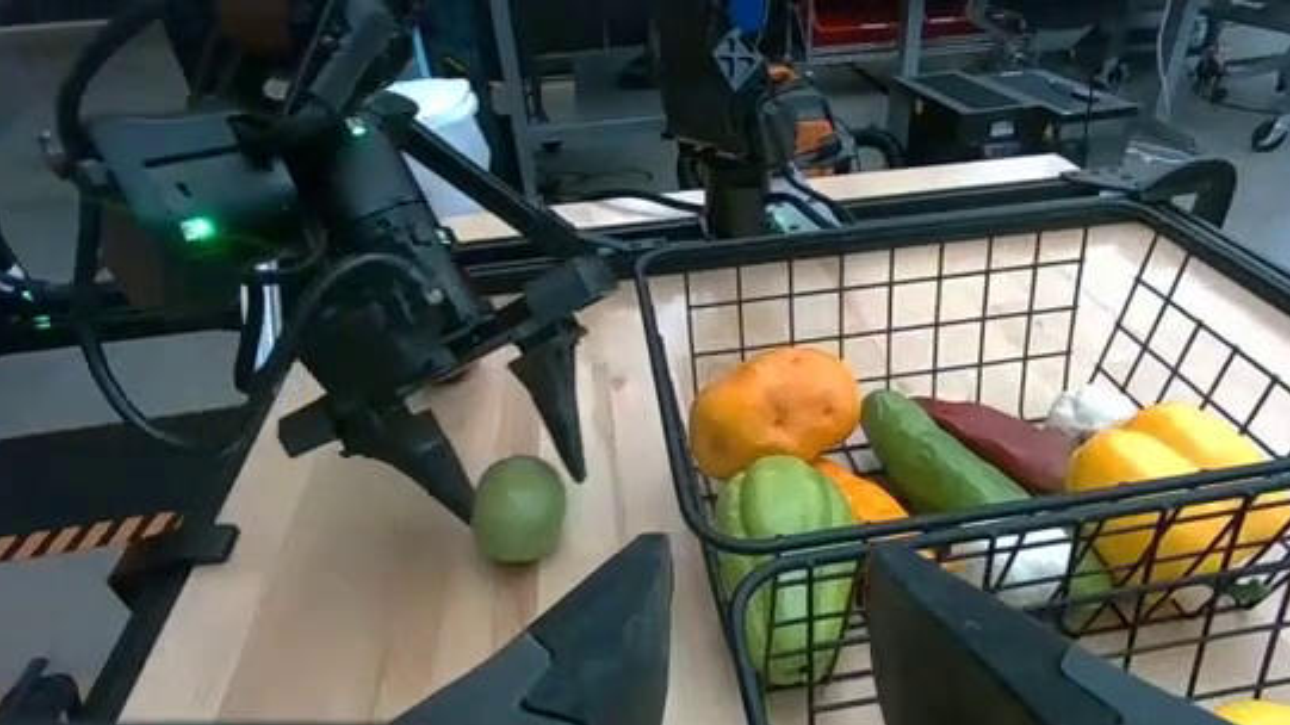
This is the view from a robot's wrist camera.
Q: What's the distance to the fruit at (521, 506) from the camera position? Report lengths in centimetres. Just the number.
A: 38.0
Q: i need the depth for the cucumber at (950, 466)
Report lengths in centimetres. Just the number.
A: 37.5
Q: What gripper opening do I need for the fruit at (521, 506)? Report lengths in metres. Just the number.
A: 0.045
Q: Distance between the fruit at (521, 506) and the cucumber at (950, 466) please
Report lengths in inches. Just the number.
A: 8.3
